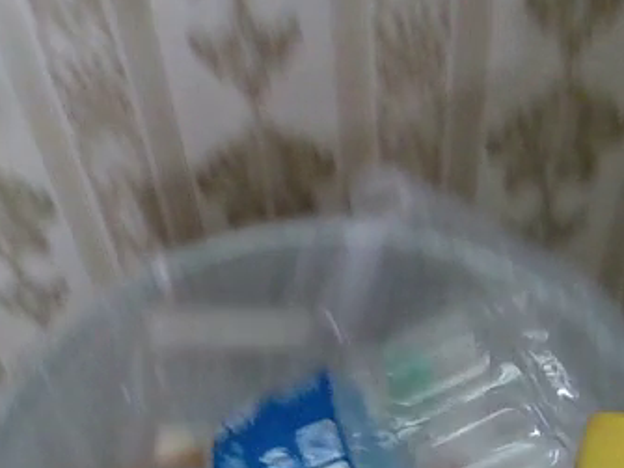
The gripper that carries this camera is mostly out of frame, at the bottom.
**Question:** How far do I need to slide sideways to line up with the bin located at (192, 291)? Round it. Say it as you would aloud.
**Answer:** Two centimetres to the left.

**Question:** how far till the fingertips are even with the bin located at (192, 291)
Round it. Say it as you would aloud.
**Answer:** Twenty-two centimetres.

